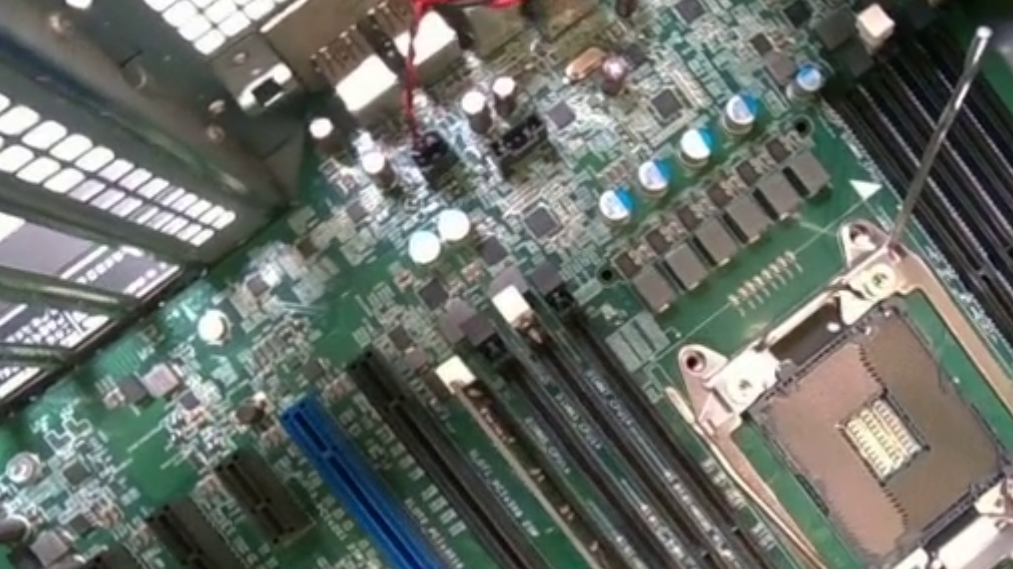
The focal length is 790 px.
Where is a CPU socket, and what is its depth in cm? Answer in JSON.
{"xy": [891, 437], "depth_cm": 21.6}
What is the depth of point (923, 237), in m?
0.217
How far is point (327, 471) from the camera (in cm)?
19.5
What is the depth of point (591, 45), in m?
0.211
